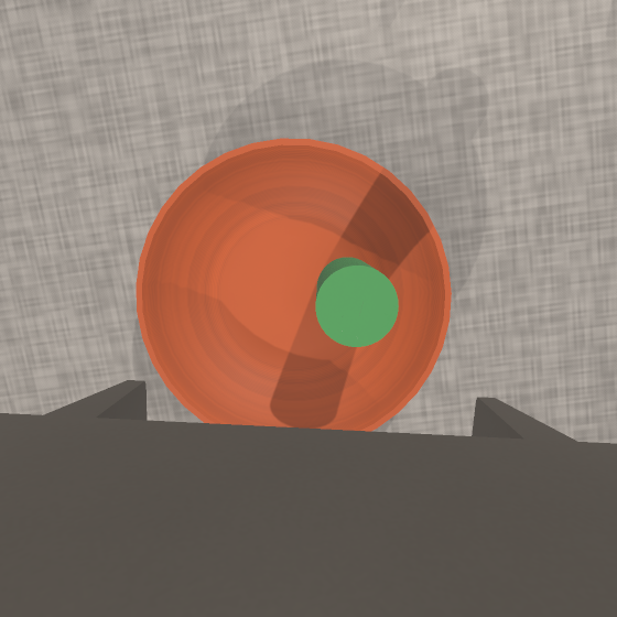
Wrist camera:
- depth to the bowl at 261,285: 25.7cm
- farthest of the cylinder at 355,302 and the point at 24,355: The point at 24,355
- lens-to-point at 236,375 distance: 25.8cm
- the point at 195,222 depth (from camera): 23.7cm
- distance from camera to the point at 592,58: 23.8cm
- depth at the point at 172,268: 24.0cm
